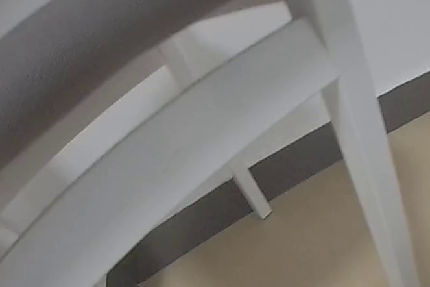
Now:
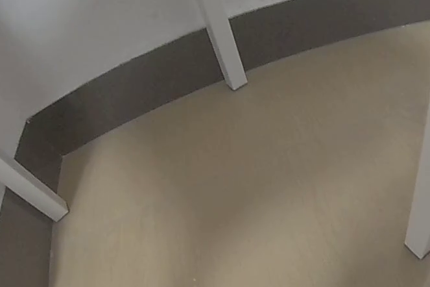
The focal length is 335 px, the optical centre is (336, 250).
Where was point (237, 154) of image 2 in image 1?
[273, 269]
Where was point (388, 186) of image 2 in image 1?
[384, 275]
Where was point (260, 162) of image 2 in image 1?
[290, 273]
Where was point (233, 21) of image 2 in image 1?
[251, 169]
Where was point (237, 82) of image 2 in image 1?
[264, 212]
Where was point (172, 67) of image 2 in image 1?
[213, 209]
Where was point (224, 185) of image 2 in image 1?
out of view
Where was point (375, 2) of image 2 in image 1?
hidden
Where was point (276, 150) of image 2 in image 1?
[301, 262]
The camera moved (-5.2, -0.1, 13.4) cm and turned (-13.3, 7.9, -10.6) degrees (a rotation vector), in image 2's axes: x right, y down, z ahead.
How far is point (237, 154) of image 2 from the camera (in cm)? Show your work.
Match in image 1: (273, 269)
Lens distortion: too large to triangulate
Estimated depth ≈ 41.2 cm
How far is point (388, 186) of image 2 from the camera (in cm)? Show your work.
Match in image 1: (384, 275)
Lens distortion: small
Without the rotation = (384, 275) rotated by (13.3, -7.9, 10.6) degrees = (340, 201)
Shift in x = 340 − 388 = -48 px
Pixels from centre = 340 − 336 = 4 px
Depth = (focal length × move right − pixels from centre × move ahead) ÷ shift = (335 × (-5.2) − 4 × 13.4) ÷ (-48) = (-1742 − 53.6) ÷ (-48) = -1795.6 ÷ (-48) = 37.4 cm
